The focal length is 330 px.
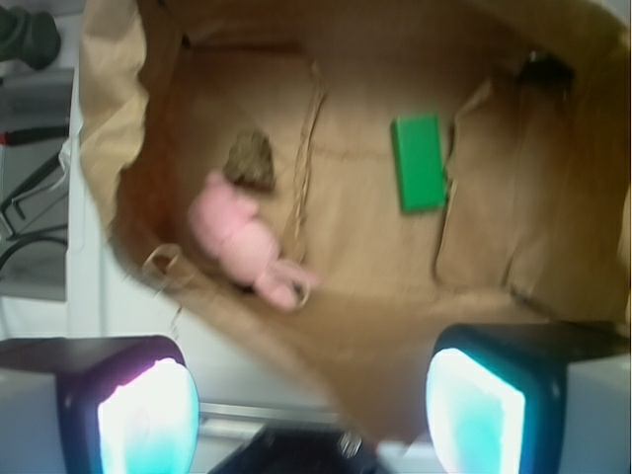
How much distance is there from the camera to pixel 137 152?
127 mm

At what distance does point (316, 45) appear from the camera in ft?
0.72

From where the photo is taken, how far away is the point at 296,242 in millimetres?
225

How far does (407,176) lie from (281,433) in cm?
19.6

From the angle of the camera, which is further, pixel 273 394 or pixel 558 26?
pixel 273 394

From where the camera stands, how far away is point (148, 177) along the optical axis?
198mm

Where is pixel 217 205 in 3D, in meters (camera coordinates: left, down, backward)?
(0.048, -0.021, -0.190)

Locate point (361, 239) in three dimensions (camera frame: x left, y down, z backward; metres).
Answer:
(-0.043, -0.001, -0.227)

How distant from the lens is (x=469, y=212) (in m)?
0.23

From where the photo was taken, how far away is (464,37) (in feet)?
0.69

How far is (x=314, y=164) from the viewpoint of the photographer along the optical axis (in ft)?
0.74

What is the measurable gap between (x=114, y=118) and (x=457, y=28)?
8.51 inches

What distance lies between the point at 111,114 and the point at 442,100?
8.31 inches

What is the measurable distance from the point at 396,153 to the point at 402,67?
64 millimetres

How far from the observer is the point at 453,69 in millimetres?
226

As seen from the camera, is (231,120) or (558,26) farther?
(231,120)

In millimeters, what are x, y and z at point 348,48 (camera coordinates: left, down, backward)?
(-33, -133, -220)

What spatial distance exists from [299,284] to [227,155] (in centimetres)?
10.2

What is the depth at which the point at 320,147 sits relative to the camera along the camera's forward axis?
227 mm

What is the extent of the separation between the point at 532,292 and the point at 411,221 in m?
0.10
